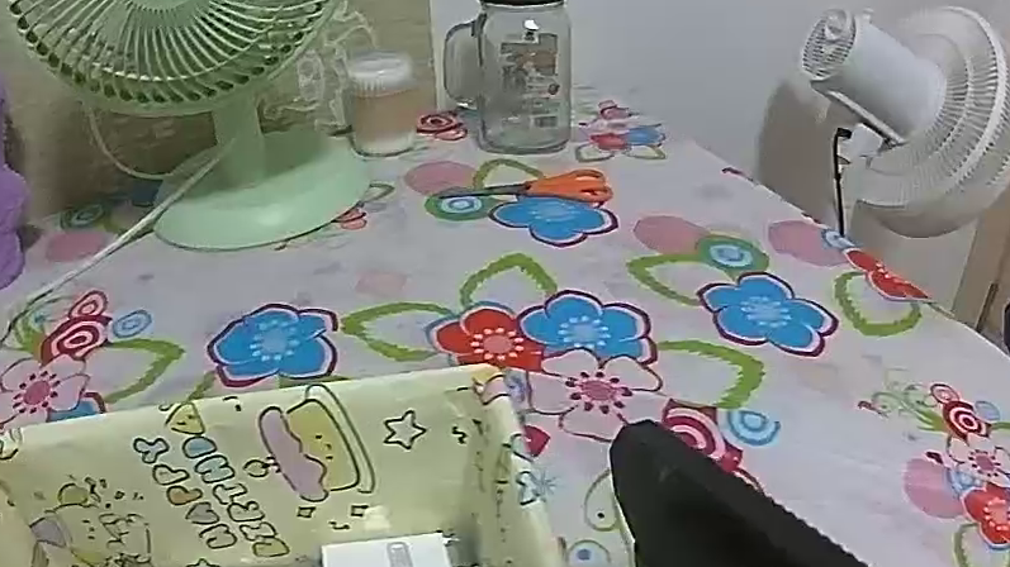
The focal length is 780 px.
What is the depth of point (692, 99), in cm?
81.1
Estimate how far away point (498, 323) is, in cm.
43.4
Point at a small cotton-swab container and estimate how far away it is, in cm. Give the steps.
Location: (380, 104)
Endpoints: (345, 104), (423, 104)
Apparent span = 423 − 345 = 78 px
Physical span ≈ 6.5 cm
Distance from the camera = focal length × physical span ÷ apparent span = 780 × 6.5 ÷ 78 = 65.0 cm
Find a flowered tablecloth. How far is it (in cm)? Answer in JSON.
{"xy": [676, 309], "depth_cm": 43.2}
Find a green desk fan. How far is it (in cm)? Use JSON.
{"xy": [181, 5], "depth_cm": 37.8}
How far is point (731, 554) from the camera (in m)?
0.080
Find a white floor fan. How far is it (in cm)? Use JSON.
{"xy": [916, 108], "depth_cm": 68.9}
